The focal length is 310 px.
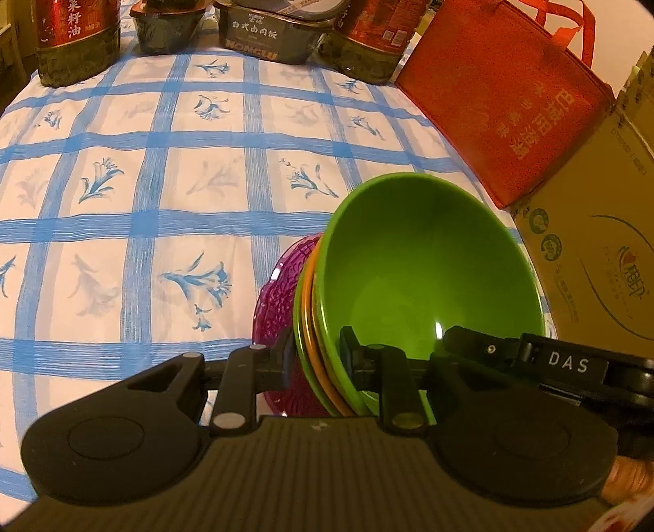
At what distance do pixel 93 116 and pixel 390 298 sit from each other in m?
0.399

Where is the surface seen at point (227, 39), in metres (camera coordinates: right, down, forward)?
(-0.157, -0.373, 0.403)

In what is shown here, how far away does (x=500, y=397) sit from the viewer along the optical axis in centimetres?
6.1

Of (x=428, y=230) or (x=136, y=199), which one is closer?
(x=428, y=230)

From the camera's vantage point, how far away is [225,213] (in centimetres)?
27.0

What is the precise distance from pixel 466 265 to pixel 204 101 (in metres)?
0.354

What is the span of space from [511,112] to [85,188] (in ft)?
1.827

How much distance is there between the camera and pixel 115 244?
0.221 meters

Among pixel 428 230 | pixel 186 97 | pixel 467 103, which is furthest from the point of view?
pixel 467 103

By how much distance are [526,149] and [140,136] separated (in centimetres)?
51.6

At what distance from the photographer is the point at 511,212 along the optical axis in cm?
44.3

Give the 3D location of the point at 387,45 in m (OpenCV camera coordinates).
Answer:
(0.118, -0.369, 0.425)

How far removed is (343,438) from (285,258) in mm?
163

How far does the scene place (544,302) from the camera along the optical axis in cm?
36.4

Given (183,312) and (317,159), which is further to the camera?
(317,159)

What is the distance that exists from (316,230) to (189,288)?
0.430ft

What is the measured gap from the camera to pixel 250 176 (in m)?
0.299

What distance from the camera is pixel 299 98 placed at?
0.396 meters

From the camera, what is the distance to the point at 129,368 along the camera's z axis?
0.183 meters

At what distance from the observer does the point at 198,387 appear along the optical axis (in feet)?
0.272

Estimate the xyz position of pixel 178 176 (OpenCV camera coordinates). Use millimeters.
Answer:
(-140, -82, 273)

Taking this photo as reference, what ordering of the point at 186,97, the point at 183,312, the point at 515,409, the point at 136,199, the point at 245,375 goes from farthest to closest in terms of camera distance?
the point at 186,97 → the point at 136,199 → the point at 183,312 → the point at 245,375 → the point at 515,409

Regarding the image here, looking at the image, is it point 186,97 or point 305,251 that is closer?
point 305,251
